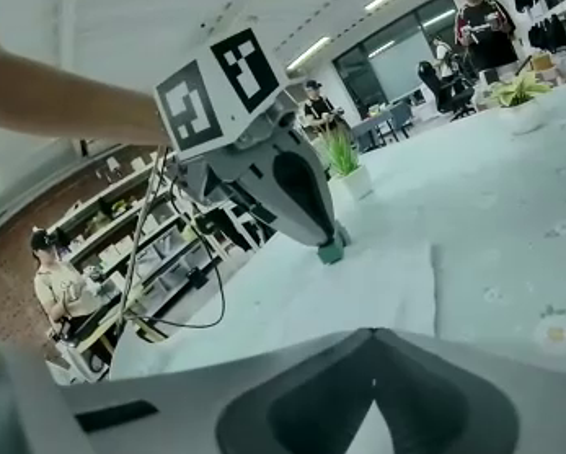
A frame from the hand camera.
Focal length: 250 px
Quick one: pixel (328, 247) nearer the lens than pixel (160, 252)?
Answer:
yes
Find the distance between pixel (535, 324) and the camera.
Answer:
7.4 centimeters
Tell me the distance between the camera and pixel (488, 157).
Answer:
22.9 centimeters
Which one's nearer, pixel (304, 15) or pixel (198, 38)?
Answer:
pixel (198, 38)
Pixel (268, 159) — depth?
Answer:
21.8 centimeters
What's the distance between pixel (304, 15) and pixel (198, 38)?
Answer:
193.9 centimeters
